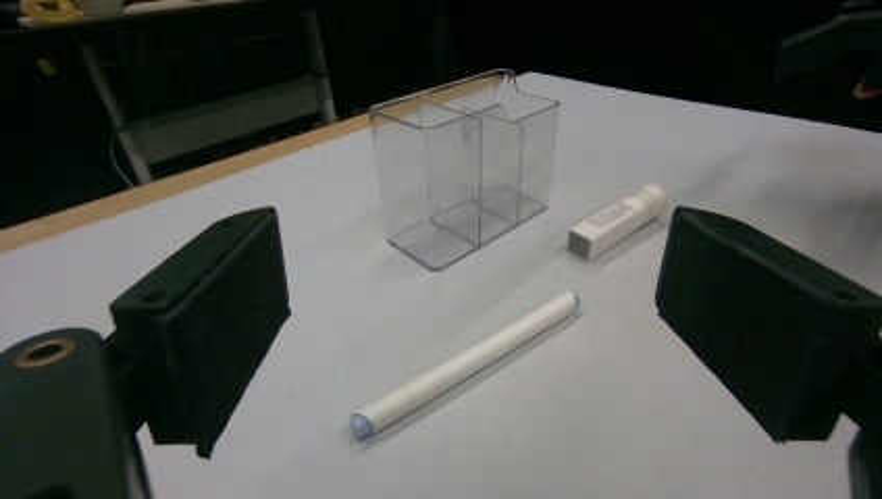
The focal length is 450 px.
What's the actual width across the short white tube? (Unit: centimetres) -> 2.6
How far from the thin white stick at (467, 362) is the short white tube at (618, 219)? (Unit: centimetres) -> 16.1
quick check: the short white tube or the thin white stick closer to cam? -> thin white stick
